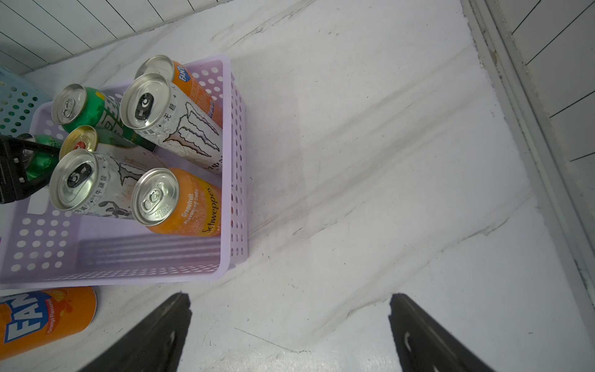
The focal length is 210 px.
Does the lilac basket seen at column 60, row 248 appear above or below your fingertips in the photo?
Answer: above
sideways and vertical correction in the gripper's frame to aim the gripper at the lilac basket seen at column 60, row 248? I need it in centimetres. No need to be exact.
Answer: 37 to the left and 14 down
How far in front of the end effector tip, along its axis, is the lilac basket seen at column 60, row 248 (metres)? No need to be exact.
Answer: 0.19
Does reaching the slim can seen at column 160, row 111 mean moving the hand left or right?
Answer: left
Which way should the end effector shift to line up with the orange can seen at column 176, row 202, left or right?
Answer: left
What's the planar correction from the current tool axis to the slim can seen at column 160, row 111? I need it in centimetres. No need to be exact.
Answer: 12 to the left and 6 up
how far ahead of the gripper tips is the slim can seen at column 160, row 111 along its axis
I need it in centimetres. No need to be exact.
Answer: 13
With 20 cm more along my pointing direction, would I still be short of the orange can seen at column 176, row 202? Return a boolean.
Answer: false
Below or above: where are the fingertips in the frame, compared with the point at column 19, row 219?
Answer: below
